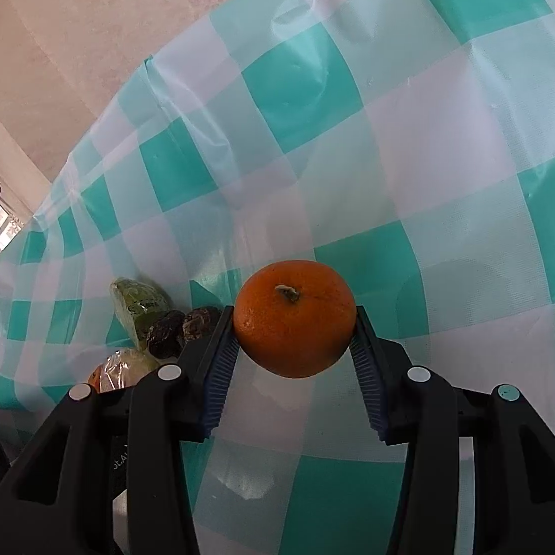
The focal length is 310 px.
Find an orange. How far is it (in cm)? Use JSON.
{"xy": [296, 308], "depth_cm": 9.6}
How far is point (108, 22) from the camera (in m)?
0.47
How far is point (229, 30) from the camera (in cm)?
14.7
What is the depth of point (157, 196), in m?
0.22
